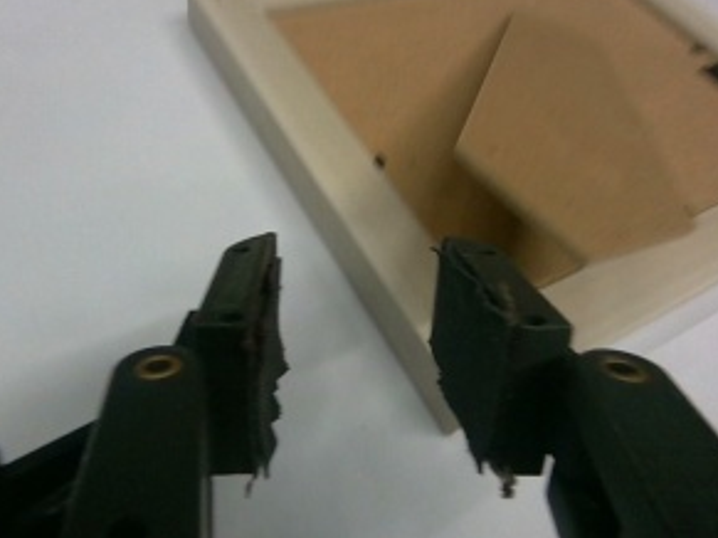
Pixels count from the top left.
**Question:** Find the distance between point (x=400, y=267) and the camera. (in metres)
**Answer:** I'd say 0.164m.

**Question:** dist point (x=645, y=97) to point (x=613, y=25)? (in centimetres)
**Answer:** Somewhere around 5.3cm.

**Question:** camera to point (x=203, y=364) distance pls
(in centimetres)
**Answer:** The depth is 7.6cm.

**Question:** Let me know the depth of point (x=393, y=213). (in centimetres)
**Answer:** Somewhere near 17.5cm.

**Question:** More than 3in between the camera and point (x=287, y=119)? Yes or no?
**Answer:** Yes

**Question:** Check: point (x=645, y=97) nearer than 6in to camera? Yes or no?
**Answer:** No

